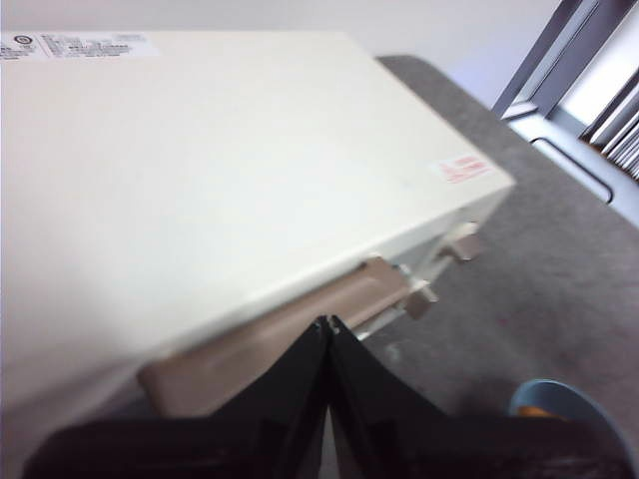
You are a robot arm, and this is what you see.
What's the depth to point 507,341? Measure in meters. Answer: approximately 0.461 m
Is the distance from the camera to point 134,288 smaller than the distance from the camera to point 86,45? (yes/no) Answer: yes
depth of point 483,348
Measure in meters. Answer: approximately 0.442 m
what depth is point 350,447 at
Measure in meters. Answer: approximately 0.090 m
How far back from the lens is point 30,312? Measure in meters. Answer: approximately 0.158 m
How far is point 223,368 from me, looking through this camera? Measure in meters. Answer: approximately 0.173 m
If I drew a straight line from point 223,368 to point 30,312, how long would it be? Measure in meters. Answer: approximately 0.069 m
